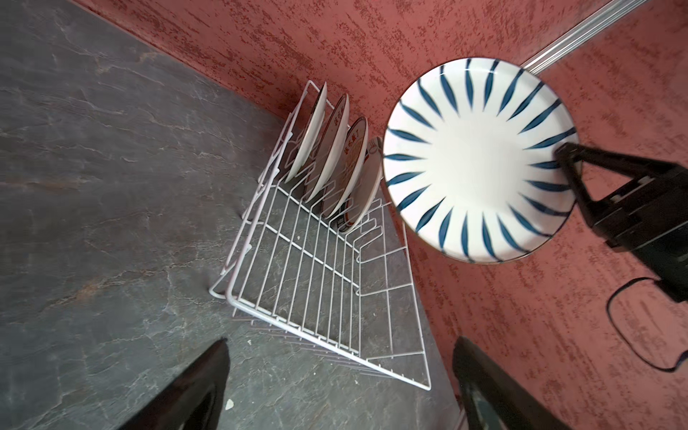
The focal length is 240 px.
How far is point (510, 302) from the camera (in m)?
0.66
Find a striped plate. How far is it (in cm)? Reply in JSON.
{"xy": [478, 126], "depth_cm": 26.2}
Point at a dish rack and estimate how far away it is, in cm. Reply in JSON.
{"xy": [321, 287], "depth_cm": 41.6}
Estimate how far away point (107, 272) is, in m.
0.23
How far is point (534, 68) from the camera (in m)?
0.68
